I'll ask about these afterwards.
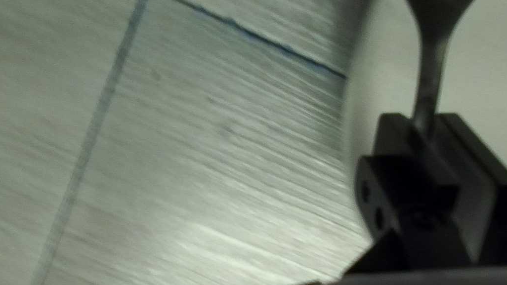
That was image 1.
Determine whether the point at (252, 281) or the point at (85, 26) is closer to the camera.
the point at (85, 26)
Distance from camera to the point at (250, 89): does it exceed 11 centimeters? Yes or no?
yes
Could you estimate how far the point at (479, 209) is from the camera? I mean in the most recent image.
12.9 centimeters
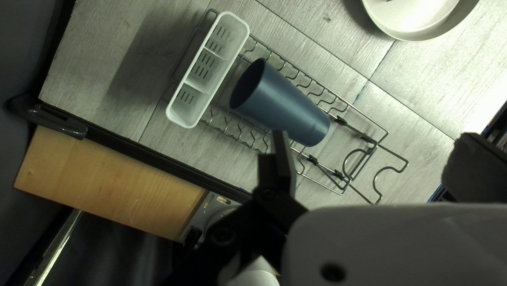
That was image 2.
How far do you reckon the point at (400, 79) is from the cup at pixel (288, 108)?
26.8 centimeters
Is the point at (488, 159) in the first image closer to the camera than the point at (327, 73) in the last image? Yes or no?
yes
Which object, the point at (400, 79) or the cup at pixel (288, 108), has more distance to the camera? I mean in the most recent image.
the point at (400, 79)
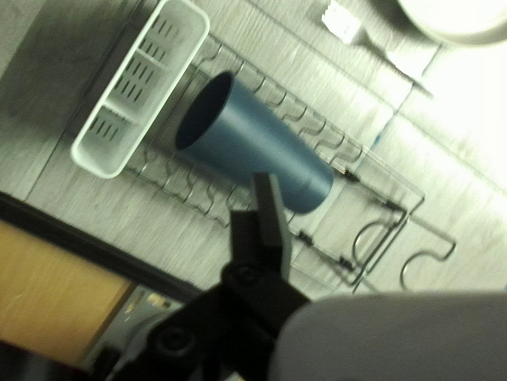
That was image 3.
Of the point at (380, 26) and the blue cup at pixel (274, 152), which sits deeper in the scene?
the point at (380, 26)
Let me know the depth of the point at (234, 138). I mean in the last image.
39.5 centimeters
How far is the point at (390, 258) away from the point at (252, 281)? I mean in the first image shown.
14.9 centimeters
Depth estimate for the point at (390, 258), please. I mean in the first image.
11.5 centimeters
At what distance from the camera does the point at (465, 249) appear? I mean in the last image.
63.5 centimeters
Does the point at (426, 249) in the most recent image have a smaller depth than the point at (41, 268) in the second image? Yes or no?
no
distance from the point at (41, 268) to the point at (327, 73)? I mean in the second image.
55.8 centimeters
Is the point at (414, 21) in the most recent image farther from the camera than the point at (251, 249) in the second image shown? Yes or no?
yes
